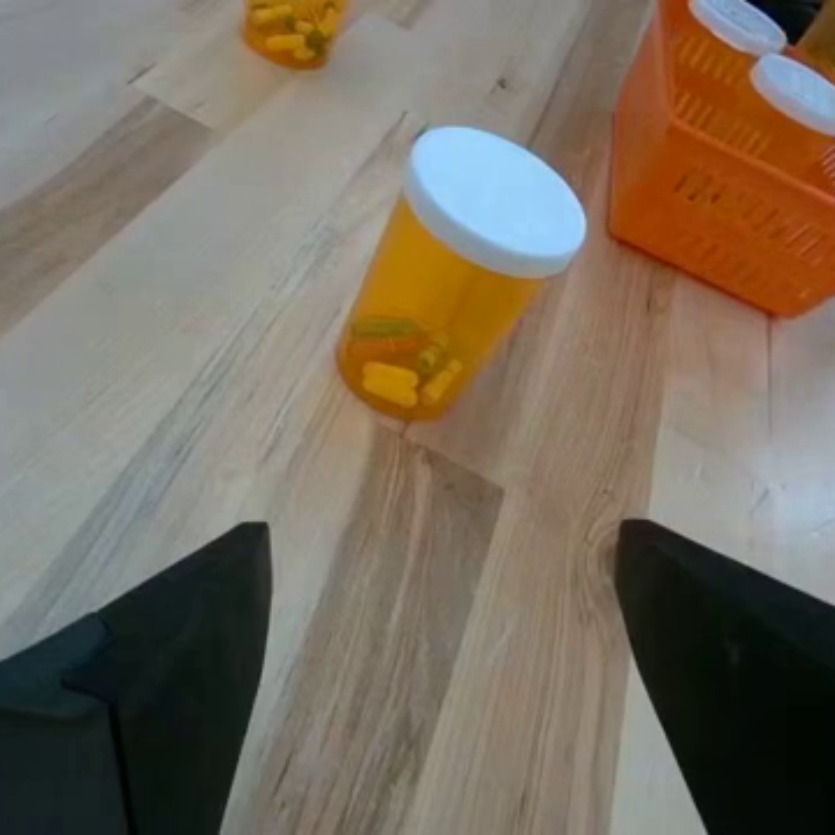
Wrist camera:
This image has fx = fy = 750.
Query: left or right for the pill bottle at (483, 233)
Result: Right.
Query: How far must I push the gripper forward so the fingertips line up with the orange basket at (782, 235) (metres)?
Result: About 0.192 metres.
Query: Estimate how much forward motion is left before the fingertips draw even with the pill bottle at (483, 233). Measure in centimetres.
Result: About 6.9 centimetres.
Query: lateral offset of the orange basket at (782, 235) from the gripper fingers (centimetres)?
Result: Right: 13.9 centimetres.
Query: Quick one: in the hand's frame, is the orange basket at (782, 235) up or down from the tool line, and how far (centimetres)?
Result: Up: 2.7 centimetres.
